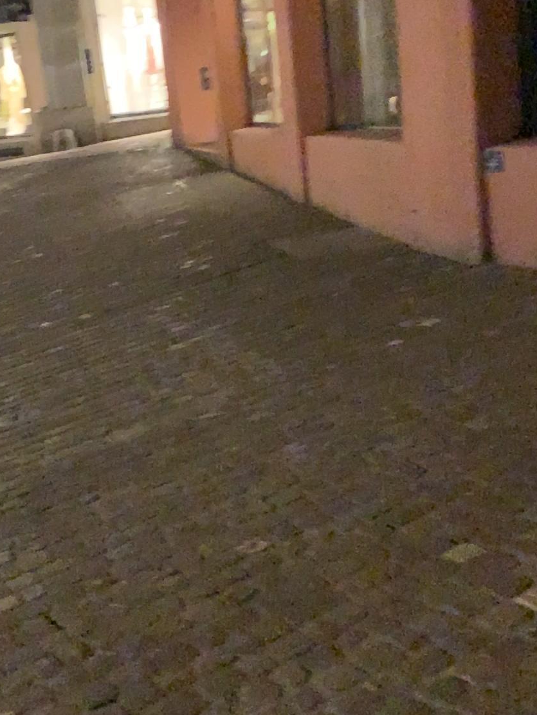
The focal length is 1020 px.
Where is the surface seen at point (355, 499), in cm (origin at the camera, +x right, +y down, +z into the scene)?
(27, 45, 324)

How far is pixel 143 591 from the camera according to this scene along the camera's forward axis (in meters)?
2.88

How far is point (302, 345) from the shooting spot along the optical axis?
4961 millimetres

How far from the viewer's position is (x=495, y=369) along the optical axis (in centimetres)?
417

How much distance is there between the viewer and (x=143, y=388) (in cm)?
474

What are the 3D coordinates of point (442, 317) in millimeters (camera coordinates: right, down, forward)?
(841, -197, 5009)

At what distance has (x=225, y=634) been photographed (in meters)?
2.59

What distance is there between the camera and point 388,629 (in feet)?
8.15

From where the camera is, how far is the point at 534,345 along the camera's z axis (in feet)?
14.3

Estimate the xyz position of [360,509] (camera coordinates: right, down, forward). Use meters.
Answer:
(0.28, 0.47, 3.17)

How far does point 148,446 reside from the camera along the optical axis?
4.00 m

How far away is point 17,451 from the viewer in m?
4.22
